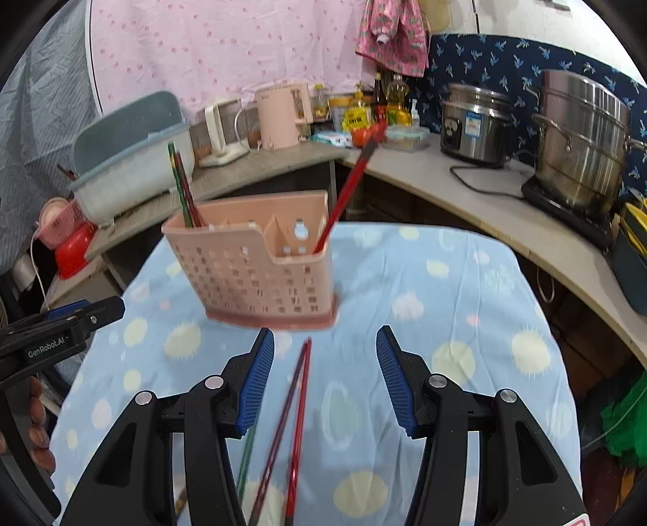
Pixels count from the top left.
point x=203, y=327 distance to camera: 12.5 inches
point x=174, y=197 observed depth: 22.4 inches
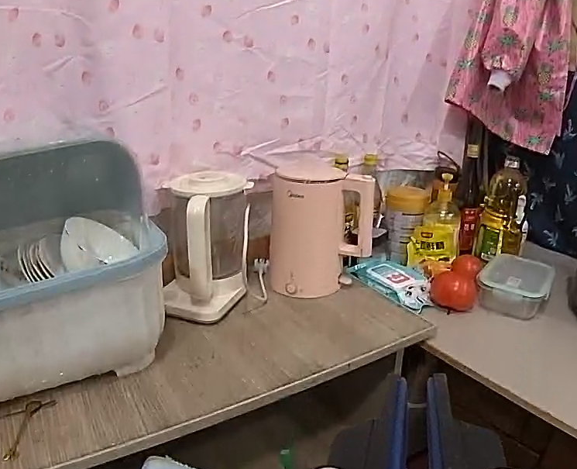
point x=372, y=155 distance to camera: 44.2 inches
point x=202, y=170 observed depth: 35.8 inches
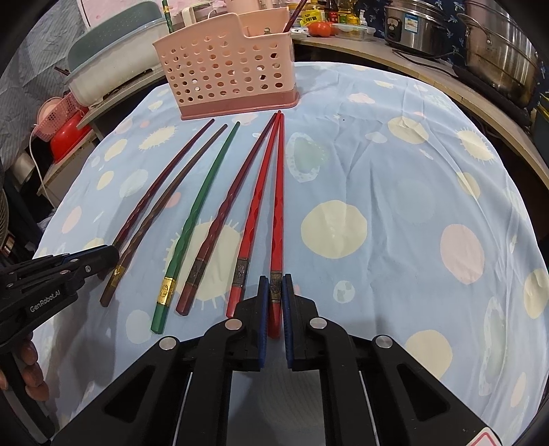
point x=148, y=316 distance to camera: 4.9 inches
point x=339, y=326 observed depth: 2.8 inches
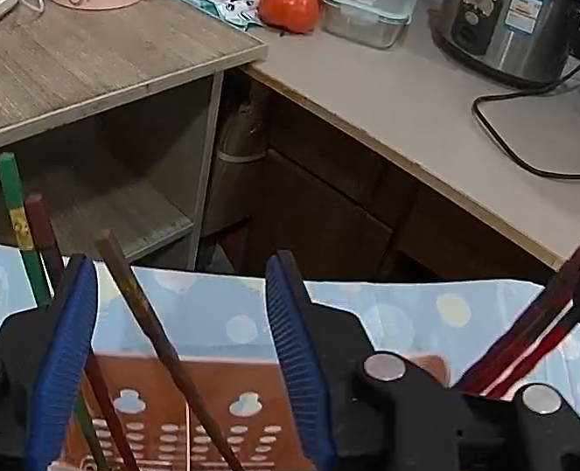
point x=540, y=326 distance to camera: 9.2 inches
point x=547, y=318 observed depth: 9.1 inches
